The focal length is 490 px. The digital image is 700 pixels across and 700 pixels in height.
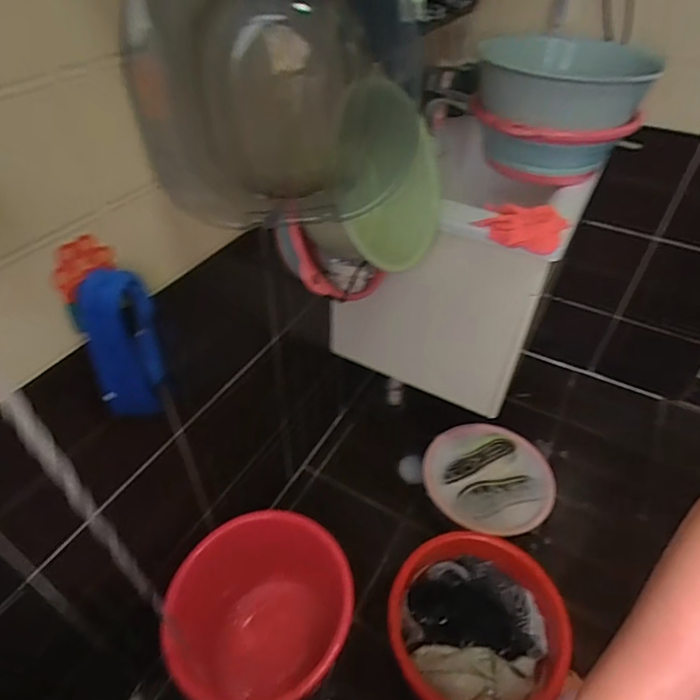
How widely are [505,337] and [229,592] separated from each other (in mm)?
890

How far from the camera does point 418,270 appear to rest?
3.275ft

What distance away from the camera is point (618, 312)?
1.697m

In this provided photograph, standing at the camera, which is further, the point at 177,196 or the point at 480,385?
the point at 480,385

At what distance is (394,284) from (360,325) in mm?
177

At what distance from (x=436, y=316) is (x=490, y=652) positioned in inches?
27.12

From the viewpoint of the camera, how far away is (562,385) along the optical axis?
1.823 m

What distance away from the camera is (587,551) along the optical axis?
140.8 cm

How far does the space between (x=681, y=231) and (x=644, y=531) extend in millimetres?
864

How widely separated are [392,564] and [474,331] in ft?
2.036

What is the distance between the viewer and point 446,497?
4.493 ft

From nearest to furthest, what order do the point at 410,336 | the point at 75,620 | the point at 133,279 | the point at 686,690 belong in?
the point at 686,690, the point at 133,279, the point at 75,620, the point at 410,336

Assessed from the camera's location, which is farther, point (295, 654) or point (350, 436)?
point (350, 436)

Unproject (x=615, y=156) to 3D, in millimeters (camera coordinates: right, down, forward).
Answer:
(696, -508, 1294)

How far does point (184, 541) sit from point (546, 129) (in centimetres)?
113.9

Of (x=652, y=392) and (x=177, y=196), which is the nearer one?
(x=177, y=196)

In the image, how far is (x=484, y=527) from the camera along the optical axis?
4.269ft

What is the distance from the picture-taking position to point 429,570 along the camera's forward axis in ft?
3.641

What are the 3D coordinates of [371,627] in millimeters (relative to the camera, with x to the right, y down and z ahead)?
(53, 669, 1199)

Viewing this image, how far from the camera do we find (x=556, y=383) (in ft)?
6.010

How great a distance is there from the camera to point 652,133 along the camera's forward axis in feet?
4.174

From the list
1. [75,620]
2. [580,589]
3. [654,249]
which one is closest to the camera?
[75,620]

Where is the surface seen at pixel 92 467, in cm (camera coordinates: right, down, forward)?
(-42.4, 19.4, 81.4)
